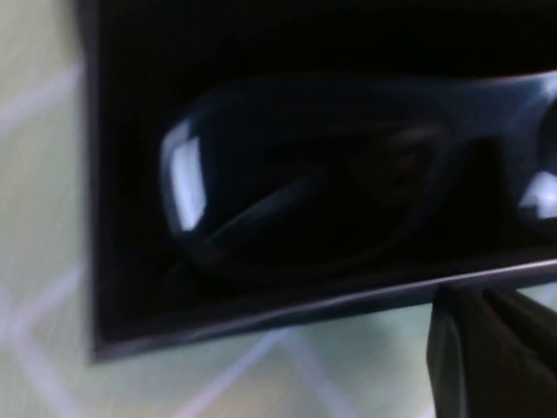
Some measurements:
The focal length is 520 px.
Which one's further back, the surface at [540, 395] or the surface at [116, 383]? the surface at [116, 383]
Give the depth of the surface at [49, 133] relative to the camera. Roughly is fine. about 14 cm
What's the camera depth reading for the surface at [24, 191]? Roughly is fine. about 14 cm
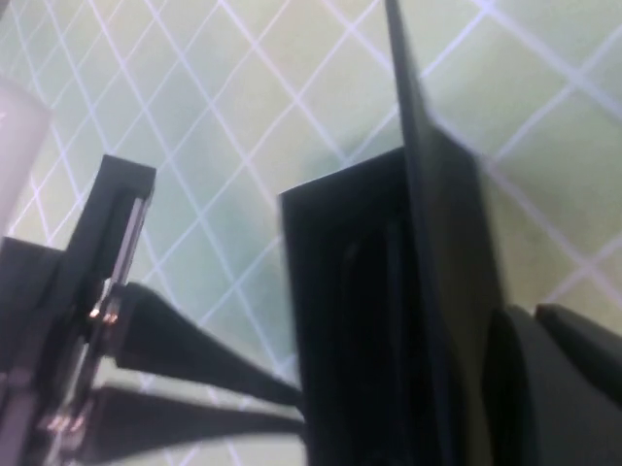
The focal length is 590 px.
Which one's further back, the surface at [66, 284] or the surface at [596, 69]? the surface at [596, 69]
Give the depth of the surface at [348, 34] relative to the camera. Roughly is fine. about 32 cm
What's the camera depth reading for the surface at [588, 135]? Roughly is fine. about 23 cm
